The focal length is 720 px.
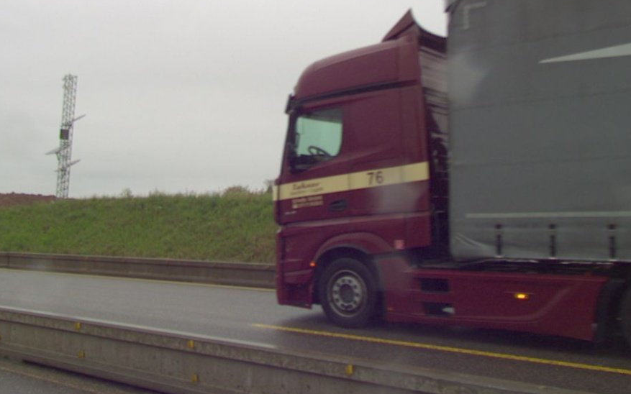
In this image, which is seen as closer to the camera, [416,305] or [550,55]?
[550,55]

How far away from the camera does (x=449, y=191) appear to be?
28.0 ft

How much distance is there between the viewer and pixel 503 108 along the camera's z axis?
320 inches

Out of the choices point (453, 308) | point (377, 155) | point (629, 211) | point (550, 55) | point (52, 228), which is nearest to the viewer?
point (629, 211)

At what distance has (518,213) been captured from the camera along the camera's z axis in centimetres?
806

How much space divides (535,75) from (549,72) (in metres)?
0.16

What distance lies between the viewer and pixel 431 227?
339 inches

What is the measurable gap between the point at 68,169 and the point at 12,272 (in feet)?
103

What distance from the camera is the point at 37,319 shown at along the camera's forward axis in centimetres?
1004

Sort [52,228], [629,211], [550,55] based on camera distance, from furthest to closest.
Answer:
[52,228], [550,55], [629,211]

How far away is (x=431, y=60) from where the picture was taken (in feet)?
28.4

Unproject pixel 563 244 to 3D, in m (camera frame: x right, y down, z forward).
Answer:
(2.60, 0.50, 7.86)

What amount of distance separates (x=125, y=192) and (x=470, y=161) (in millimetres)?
28584

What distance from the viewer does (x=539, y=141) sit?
25.7 feet

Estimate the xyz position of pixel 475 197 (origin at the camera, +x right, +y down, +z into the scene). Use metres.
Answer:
(1.80, 0.01, 8.33)

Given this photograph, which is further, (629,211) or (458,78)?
(458,78)

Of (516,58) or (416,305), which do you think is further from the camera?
(416,305)

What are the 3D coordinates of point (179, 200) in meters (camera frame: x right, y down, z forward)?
(-5.95, 0.15, 30.95)

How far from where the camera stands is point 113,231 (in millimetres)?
29568

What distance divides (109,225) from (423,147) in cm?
2400

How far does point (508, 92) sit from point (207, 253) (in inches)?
694

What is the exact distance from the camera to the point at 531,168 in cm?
796

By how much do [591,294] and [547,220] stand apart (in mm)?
858
